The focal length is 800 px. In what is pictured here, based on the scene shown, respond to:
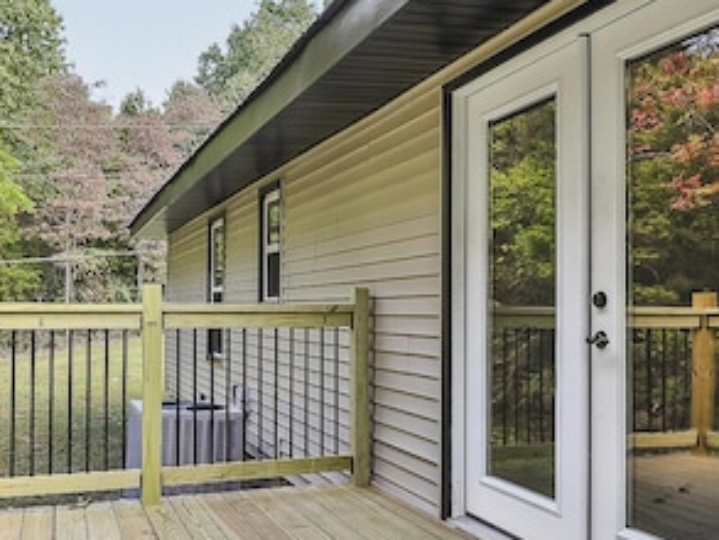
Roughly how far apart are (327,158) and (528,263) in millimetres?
2606

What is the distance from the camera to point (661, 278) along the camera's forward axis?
99.2 inches

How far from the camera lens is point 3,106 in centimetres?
2142

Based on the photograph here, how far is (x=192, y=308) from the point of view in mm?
4153

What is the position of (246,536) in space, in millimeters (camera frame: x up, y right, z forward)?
(-1178, -502, 3475)

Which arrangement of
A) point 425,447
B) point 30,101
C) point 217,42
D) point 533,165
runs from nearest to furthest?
1. point 533,165
2. point 425,447
3. point 30,101
4. point 217,42

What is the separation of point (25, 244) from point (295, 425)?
16.0 meters

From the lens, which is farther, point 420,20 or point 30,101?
point 30,101

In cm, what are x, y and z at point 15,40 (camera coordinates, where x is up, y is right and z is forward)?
(658, -991, 2298)

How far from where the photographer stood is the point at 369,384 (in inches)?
181

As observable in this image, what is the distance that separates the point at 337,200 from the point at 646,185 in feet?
9.84

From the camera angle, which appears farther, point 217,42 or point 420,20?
point 217,42

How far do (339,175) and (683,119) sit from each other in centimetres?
308

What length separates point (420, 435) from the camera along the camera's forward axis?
404cm

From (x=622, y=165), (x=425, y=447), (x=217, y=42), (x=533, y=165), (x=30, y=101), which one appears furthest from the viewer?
(x=217, y=42)

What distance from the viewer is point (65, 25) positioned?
24299mm

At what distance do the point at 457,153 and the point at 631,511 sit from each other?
6.01ft

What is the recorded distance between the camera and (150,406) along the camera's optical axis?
157 inches

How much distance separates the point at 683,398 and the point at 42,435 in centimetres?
800

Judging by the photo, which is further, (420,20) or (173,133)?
(173,133)

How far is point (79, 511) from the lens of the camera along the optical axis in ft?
12.7

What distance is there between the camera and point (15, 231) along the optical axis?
752 inches

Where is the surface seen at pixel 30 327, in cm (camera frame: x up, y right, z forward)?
(-29, -163, 390)
